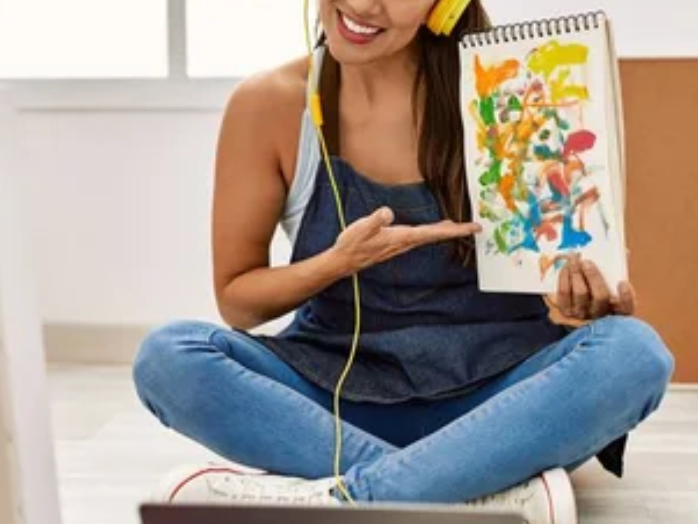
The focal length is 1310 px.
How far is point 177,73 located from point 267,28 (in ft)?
0.67

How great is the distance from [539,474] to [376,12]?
554 mm

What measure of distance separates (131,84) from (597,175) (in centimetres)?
140

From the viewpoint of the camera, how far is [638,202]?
2.46m

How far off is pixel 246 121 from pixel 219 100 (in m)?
0.98

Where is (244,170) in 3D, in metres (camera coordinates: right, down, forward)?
(-0.13, -0.11, 1.65)

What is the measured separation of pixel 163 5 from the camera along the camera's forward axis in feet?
8.76

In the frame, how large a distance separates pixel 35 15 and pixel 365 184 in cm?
135

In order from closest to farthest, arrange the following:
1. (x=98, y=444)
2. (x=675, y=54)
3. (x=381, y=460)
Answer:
1. (x=381, y=460)
2. (x=98, y=444)
3. (x=675, y=54)

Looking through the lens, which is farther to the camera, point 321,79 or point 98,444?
point 98,444

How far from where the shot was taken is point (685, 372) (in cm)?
246

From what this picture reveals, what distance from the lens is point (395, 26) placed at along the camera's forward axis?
1.54 metres

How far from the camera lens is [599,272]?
1486 mm

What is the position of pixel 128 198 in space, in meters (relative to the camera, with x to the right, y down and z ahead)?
(-0.45, -0.13, 2.65)

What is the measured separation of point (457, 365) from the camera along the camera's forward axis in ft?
5.20

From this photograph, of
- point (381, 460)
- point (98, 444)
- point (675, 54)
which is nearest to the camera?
point (381, 460)

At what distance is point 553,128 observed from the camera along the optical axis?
1.48 meters

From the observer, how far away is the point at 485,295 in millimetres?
1634

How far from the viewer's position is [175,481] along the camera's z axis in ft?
4.90

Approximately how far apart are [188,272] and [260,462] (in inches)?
45.8

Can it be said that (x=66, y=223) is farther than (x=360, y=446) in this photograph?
Yes

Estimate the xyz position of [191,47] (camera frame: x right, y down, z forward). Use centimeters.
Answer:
(-32, -43, 266)

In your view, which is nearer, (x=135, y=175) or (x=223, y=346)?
(x=223, y=346)
